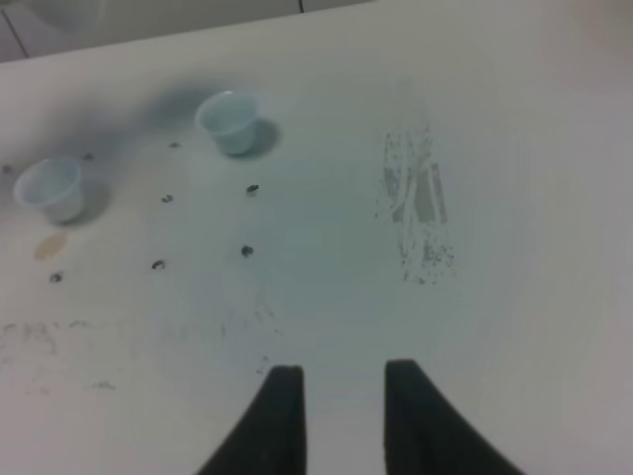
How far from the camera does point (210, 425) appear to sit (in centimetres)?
38.6

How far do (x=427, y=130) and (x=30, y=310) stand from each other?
14.35 inches

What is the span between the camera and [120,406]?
110 mm

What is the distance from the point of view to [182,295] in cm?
46.0

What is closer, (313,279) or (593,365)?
(593,365)

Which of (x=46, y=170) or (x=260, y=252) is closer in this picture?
(x=260, y=252)

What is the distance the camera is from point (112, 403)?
10.6 centimetres

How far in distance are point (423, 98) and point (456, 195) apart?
0.427 ft

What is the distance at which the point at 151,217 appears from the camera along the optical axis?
0.522m

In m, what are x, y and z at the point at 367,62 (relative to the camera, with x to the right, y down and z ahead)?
(0.054, -0.184, 0.616)

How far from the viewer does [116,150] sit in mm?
592

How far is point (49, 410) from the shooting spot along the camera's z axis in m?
0.410

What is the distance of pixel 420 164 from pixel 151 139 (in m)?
0.270

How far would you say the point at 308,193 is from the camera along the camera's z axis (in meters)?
0.507

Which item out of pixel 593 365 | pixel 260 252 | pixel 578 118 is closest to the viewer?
pixel 593 365

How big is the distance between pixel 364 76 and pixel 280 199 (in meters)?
0.177

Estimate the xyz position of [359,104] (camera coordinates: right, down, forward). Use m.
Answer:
(0.043, -0.132, 0.573)

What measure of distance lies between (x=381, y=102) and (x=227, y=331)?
272mm

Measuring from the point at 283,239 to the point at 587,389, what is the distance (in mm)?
381

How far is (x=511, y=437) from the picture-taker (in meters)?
0.349

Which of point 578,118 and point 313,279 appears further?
point 578,118

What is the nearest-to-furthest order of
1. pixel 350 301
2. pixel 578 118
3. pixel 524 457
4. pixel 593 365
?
pixel 524 457, pixel 593 365, pixel 350 301, pixel 578 118

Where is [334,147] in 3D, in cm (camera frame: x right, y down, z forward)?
(1.8, -8.5, 53.9)
